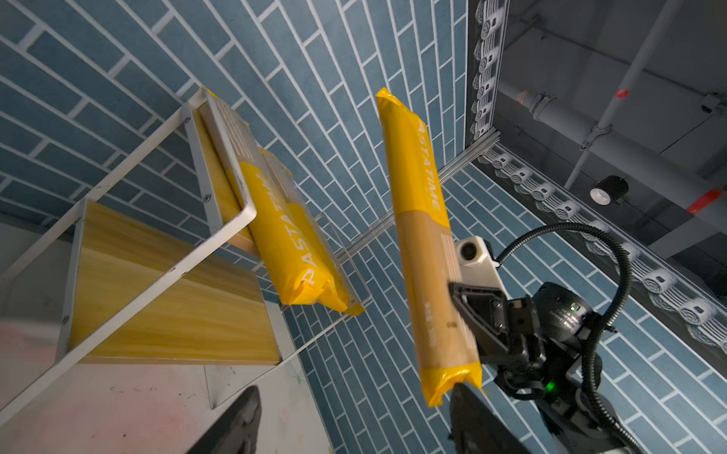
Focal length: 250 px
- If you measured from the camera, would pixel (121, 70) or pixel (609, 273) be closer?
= pixel (121, 70)
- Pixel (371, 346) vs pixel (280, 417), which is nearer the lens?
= pixel (280, 417)
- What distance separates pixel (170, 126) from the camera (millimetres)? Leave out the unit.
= 305
